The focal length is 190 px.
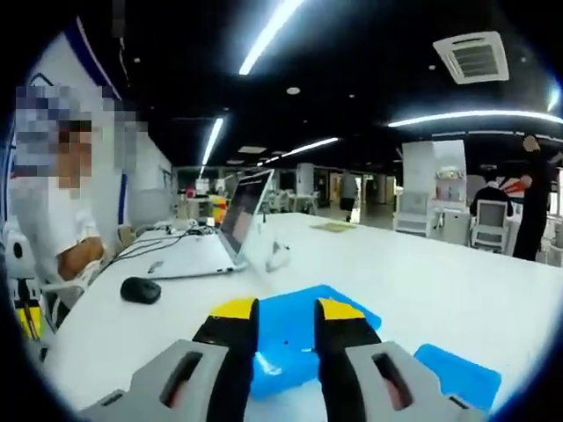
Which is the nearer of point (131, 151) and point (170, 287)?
point (170, 287)

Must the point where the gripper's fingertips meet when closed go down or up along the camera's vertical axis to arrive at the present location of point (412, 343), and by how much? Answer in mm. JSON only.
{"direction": "down", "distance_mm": 125}

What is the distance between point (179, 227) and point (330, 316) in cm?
98.0

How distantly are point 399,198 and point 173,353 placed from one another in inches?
102.26

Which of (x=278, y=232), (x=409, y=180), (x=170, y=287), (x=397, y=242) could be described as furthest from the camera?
(x=409, y=180)

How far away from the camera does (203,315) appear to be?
0.250m

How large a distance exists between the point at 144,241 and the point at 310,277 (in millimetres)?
672

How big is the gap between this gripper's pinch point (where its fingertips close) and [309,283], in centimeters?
27.5

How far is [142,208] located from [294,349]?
2.005 meters

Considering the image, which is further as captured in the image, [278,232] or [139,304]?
[278,232]

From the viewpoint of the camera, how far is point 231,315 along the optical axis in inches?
3.01

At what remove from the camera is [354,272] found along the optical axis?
428 millimetres

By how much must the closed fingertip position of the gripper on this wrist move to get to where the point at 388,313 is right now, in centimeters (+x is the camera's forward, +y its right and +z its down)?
(11.9, 16.2, 11.5)

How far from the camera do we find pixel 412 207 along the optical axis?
1961mm

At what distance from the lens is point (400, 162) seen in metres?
4.350

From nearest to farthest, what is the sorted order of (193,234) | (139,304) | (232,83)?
(139,304) → (193,234) → (232,83)

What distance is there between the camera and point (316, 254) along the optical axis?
0.566m

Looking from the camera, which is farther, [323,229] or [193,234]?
[323,229]

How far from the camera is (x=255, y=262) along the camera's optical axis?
0.501m

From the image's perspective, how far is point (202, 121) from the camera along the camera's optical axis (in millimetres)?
3484

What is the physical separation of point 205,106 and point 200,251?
3.520 metres

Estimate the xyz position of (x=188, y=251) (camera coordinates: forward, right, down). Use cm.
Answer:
(51.6, -30.3, 12.2)

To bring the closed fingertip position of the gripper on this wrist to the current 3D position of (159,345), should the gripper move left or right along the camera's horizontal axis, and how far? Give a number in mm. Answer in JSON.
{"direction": "left", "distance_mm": 182}

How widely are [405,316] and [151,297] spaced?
0.439 meters

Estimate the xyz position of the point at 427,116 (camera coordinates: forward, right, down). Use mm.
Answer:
(2522, 2836, -1927)

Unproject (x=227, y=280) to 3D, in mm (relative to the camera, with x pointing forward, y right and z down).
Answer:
(384, -131, 151)

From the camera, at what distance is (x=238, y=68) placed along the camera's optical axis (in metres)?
1.942
